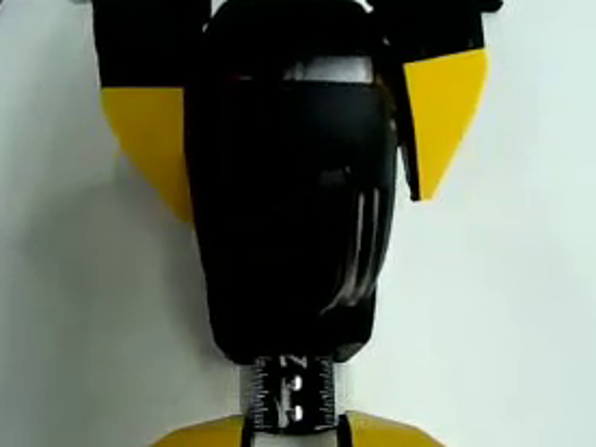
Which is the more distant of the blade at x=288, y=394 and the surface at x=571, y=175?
The farther one is the surface at x=571, y=175.
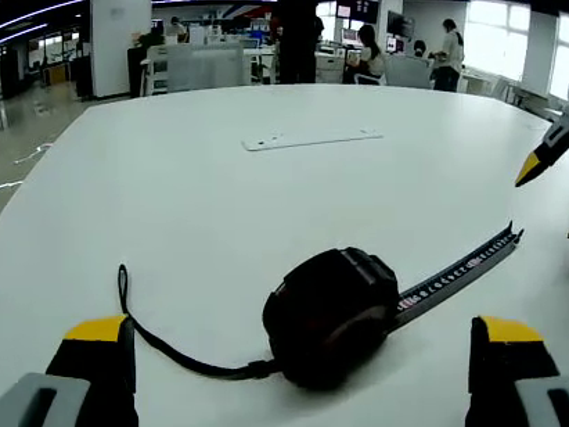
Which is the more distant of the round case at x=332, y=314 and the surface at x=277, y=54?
The farther one is the surface at x=277, y=54.
